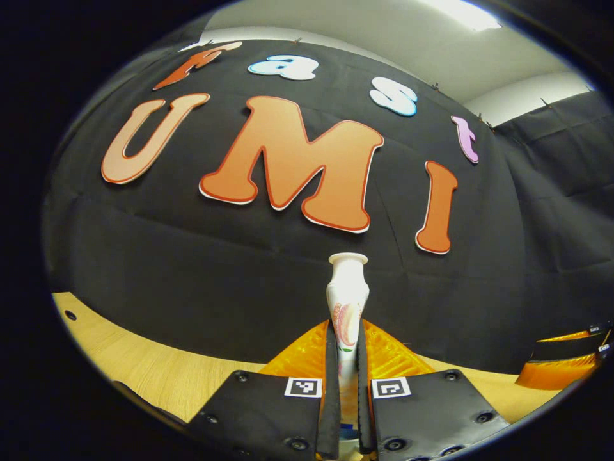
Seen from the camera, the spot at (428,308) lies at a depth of 49.2 cm.
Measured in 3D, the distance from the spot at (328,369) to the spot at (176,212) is 41.4 cm.
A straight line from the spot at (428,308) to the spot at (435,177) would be 48.0 cm long.
